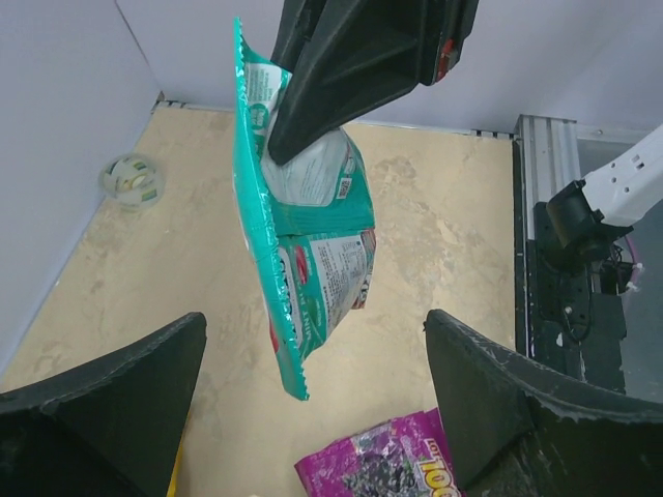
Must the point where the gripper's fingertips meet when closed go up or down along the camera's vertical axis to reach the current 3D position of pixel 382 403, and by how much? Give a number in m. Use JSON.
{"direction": "down", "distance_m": 0.172}

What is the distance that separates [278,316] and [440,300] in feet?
1.564

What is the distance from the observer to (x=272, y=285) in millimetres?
143

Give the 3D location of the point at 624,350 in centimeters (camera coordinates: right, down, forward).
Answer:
(38.3, 13.1, 53.0)

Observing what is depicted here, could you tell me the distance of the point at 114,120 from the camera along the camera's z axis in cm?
73.6

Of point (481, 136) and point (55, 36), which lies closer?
point (55, 36)

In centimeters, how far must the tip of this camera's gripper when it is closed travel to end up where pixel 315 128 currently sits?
8.5

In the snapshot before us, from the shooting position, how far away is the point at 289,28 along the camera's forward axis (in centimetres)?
16.0

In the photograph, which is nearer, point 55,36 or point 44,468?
point 44,468

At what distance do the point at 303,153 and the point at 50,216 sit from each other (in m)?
0.621

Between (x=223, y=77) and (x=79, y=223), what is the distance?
387 mm

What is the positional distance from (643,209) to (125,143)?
0.832m

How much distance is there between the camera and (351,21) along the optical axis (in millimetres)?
148

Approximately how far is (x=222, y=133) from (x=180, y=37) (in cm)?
18.4

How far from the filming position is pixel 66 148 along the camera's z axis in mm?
643

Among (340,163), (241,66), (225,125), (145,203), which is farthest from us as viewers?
(225,125)

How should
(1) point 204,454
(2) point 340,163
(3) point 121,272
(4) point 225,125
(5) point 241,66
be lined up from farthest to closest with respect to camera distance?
(4) point 225,125
(3) point 121,272
(1) point 204,454
(2) point 340,163
(5) point 241,66

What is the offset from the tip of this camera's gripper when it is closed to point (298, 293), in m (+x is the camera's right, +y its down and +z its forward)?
(-0.008, -0.007, 0.023)

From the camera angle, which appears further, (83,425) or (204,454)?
(204,454)

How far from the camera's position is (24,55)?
561 mm

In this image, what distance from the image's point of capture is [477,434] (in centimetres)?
9.6

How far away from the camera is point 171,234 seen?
2.195 feet

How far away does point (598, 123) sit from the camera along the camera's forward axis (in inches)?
28.32

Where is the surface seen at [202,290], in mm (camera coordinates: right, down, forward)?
(-205, 59, 616)

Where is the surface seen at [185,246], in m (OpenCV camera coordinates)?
(-0.246, -0.008, 0.656)

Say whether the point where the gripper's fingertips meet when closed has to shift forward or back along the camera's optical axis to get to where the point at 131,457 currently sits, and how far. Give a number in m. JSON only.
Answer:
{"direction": "back", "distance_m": 0.056}

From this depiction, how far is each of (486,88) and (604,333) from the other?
0.443 m
